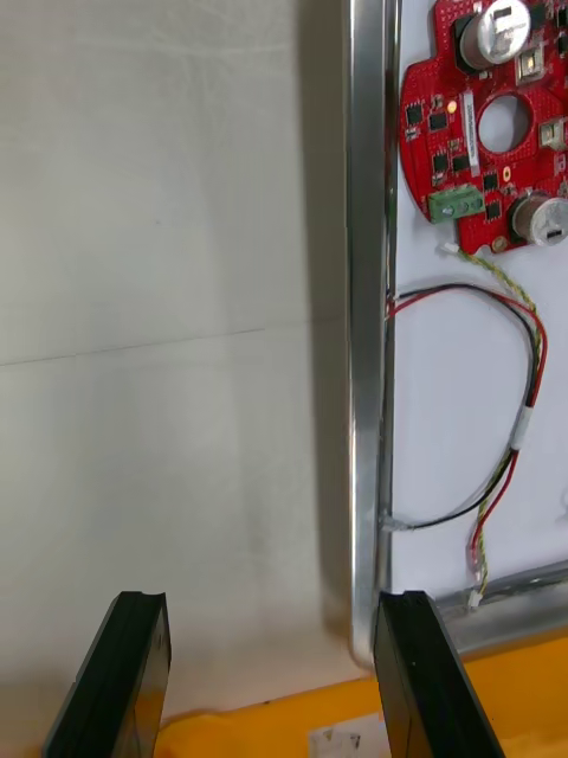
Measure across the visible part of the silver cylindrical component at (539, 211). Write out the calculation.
True size ≈ 2.0 cm
Edge pixels: (539, 193), (539, 244)
Apparent size = 244 − 193 = 51 px
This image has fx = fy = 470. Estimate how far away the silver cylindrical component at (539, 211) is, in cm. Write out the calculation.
Depth = focal length × true size / apparent size = 470 × 2.0 / 51 = 18.4 cm
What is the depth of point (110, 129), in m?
0.15
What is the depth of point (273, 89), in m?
0.15
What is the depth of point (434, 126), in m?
0.17
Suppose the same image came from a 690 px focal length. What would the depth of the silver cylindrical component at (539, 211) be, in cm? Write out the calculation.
Depth = focal length × true size / apparent size = 690 × 2.0 / 51 = 27.1 cm
